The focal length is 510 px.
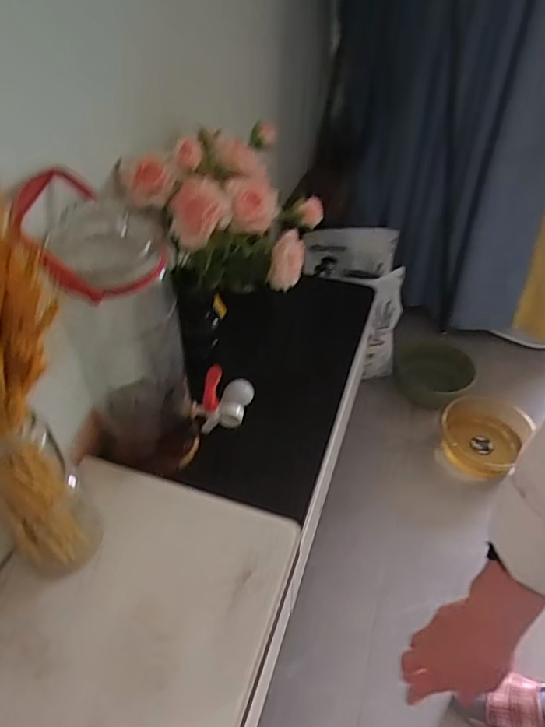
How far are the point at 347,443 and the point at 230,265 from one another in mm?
614

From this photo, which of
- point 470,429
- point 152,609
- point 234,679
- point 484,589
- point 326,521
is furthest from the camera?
point 470,429

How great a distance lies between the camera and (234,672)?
1.751ft

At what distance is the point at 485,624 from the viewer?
1.485 feet

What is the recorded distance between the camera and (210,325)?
2.808 feet

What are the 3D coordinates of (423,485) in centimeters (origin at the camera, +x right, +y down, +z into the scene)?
(35.0, 28.3, 119.7)

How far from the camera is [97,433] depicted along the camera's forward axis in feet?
2.325

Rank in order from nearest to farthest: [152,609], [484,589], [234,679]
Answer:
[484,589] → [234,679] → [152,609]

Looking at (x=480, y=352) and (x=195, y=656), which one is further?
(x=480, y=352)

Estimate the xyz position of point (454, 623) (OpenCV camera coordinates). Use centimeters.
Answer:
(16.9, 24.2, 47.8)

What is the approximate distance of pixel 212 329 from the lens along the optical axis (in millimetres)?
863

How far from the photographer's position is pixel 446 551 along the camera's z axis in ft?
3.571

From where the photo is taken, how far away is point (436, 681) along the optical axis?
0.482 m

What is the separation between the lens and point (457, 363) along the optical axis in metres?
1.400

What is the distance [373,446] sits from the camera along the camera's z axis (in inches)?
49.26

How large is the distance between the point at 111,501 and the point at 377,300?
31.20 inches

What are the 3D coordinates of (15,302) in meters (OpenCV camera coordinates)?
(-0.190, -0.045, 0.381)

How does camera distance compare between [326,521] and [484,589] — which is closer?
[484,589]

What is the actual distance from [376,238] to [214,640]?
1.058 m

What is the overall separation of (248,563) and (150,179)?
0.489 meters

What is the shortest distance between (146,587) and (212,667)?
0.392ft

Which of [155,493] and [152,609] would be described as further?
[155,493]

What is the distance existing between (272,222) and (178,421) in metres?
0.290
